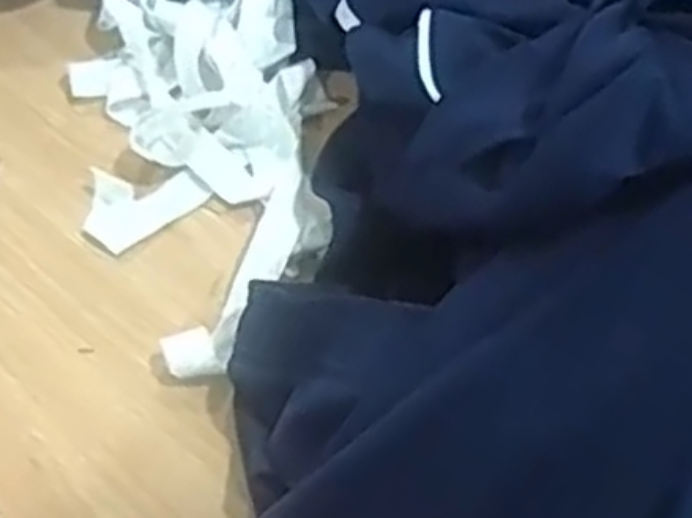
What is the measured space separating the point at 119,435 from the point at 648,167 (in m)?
0.289

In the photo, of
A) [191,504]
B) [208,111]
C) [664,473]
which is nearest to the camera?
[664,473]

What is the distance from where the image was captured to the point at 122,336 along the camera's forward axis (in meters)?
0.563

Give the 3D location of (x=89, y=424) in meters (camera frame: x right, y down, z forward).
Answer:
(-0.128, 0.083, 0.535)

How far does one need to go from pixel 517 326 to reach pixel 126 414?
21.7 cm

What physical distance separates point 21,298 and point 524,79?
0.291 meters

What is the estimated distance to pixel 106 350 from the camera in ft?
1.834

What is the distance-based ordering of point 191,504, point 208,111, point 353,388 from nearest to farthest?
point 353,388 < point 191,504 < point 208,111

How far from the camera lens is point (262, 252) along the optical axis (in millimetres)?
574

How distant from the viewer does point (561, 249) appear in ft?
1.390

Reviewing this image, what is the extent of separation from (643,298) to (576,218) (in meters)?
0.042

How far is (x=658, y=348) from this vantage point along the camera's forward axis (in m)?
0.420

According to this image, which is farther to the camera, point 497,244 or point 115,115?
point 115,115

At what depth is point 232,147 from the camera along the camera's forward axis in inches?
24.34

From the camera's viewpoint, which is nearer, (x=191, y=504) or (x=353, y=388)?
(x=353, y=388)

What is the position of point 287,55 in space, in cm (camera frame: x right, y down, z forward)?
(-3.4, -12.0, 62.4)

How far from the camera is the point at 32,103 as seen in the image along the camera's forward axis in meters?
0.640

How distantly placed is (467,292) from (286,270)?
6.06 inches

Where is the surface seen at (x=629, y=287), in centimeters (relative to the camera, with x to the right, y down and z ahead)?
(11.3, 1.1, 41.9)

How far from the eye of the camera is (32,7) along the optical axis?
68.0 centimetres

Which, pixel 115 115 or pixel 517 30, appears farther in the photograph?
pixel 115 115

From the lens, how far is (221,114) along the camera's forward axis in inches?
24.11

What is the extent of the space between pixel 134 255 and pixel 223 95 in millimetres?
107
